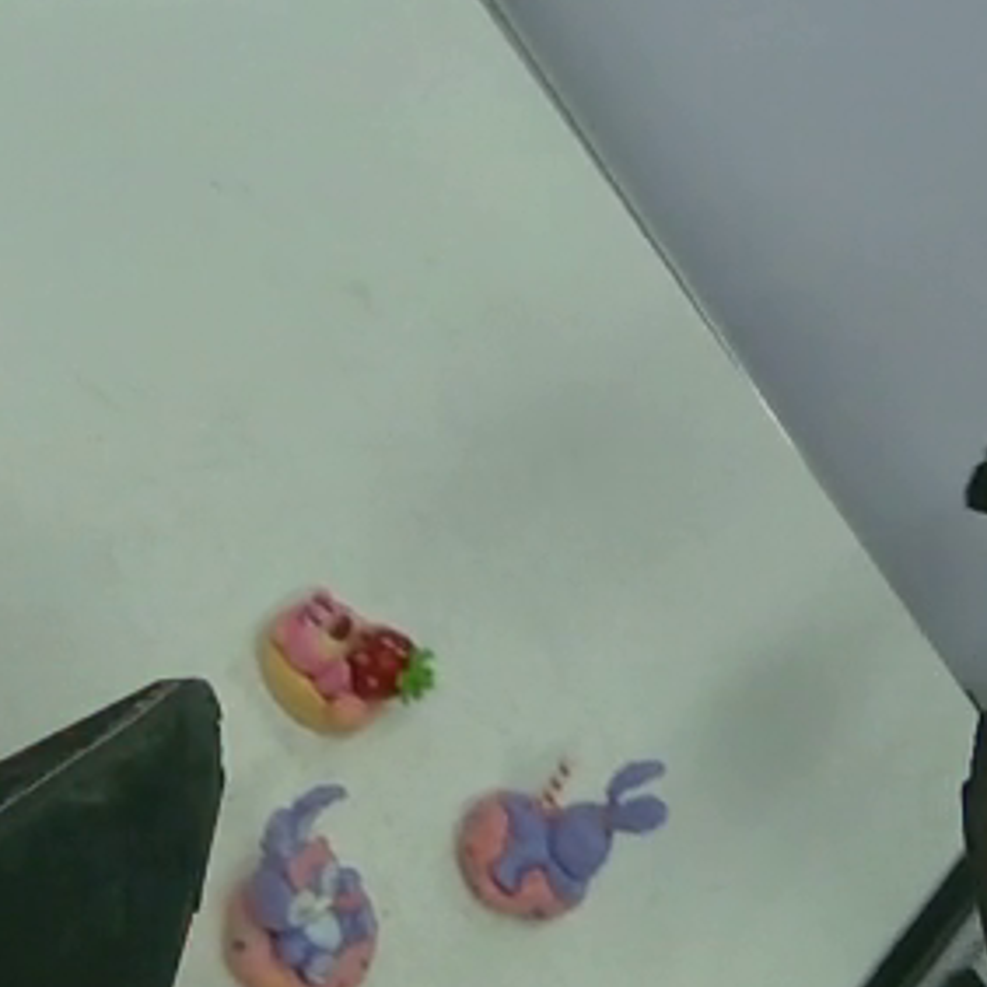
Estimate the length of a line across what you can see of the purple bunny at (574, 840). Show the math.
Actual span ≈ 8.0 cm
Edges: (495, 861), (668, 817)
Apparent span = sqrt((668 - 495)^2 + (861 - 817)^2) = 179 px
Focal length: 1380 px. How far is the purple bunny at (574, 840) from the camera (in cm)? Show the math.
Distance = focal length * actual span / apparent span = 1380 * 8.0 / 179 = 61.7 cm
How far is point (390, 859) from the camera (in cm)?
59.6
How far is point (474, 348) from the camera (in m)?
0.756
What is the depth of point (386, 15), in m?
0.830
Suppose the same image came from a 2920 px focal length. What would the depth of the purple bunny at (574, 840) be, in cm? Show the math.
Distance = focal length * actual span / apparent span = 2920 * 8.0 / 179 = 130.5 cm
